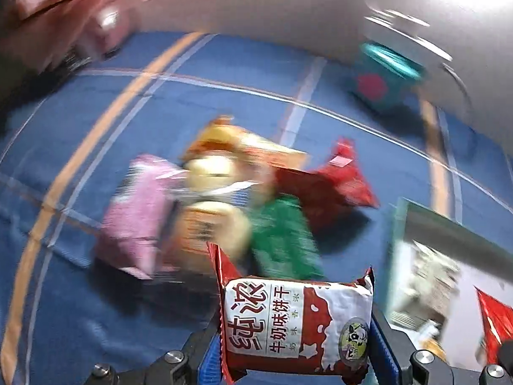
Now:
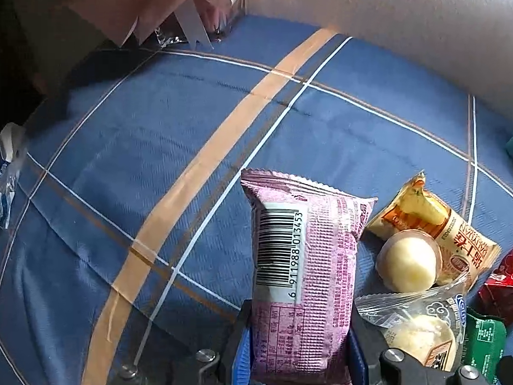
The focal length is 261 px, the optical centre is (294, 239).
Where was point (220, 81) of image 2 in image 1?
[106, 87]
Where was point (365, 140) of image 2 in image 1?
[196, 105]
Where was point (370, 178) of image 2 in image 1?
[195, 129]
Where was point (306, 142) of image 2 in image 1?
[153, 115]
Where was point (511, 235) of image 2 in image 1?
hidden
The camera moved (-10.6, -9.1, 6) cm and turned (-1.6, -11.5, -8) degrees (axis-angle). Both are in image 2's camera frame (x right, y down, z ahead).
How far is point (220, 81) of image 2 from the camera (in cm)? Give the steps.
Match in image 1: (106, 87)
Lens distortion: too large to triangulate
Estimated depth ≈ 23.7 cm
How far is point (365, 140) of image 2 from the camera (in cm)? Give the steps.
Match in image 1: (196, 105)
Lens distortion: too large to triangulate
Estimated depth ≈ 22.6 cm
